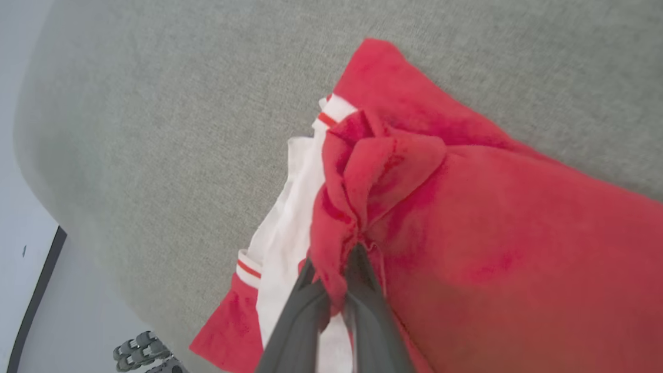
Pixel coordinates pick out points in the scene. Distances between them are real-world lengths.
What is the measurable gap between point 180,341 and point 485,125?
0.223 meters

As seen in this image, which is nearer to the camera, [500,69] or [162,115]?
[500,69]

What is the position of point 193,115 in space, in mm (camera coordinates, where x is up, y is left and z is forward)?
(47, 92, 196)

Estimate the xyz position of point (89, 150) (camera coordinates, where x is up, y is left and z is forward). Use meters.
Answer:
(0.031, 0.205, 0.244)

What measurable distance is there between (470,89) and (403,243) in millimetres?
79

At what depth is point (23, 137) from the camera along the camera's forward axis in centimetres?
30.0

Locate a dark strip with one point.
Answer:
[32,313]

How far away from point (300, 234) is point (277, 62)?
4.23 inches

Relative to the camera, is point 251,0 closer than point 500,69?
No

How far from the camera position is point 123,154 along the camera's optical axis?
0.223 m

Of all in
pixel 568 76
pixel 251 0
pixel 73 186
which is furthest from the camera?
pixel 73 186

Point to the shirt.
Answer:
(516,249)

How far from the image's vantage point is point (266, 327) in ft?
0.452

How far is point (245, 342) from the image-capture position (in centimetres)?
15.0

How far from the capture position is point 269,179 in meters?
0.168

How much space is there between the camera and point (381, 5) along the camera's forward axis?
6.25 inches

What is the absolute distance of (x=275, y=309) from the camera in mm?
133

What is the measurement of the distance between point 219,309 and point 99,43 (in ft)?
0.824

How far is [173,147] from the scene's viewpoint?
200 millimetres
